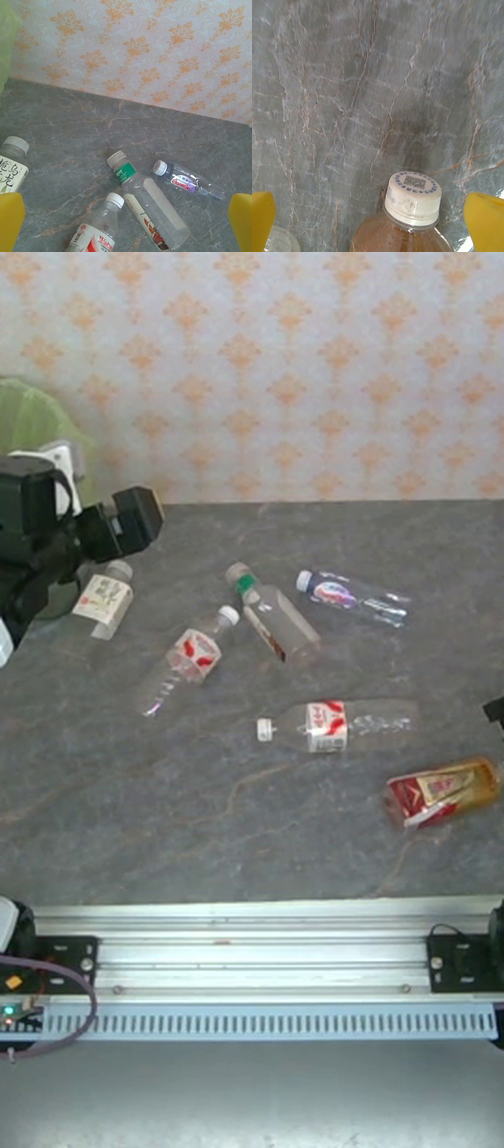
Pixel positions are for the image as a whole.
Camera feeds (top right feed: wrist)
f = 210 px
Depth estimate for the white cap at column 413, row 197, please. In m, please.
0.104 metres
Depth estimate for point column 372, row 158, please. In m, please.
0.159 metres
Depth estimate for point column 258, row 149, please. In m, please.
0.193 metres
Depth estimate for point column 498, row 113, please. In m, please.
0.128 metres
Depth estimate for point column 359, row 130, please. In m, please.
0.158 metres
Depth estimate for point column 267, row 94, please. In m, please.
0.178 metres
